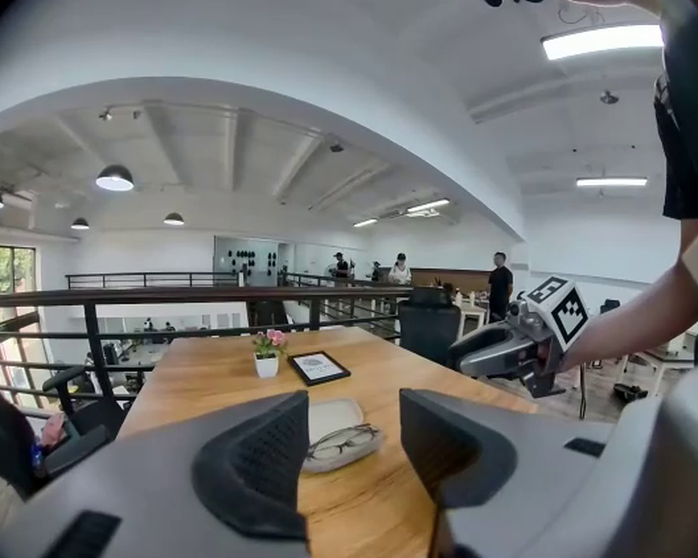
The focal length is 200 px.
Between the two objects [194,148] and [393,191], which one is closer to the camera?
[194,148]

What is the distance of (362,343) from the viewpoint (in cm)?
93.6

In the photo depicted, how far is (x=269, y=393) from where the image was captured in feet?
1.553

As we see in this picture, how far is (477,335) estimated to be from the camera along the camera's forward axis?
0.261 m

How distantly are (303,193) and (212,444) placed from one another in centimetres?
616.9

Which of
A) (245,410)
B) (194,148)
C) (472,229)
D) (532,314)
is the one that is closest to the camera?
(245,410)

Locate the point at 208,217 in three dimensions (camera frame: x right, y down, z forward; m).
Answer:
(-3.814, -1.727, 4.727)

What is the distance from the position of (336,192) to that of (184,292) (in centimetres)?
486.4

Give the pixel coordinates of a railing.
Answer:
[89, 303]

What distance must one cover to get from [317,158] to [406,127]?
9.531 ft

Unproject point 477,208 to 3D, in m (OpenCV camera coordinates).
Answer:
(1.809, -1.032, 2.468)

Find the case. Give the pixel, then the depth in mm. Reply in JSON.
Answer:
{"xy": [333, 426], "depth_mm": 339}

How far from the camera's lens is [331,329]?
111.2 cm

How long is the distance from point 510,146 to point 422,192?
236.8 centimetres

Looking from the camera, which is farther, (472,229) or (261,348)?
(472,229)

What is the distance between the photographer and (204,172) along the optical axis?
4.144 meters

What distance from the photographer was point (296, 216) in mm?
5743

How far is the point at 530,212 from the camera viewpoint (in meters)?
3.526

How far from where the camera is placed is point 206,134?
9.521 ft
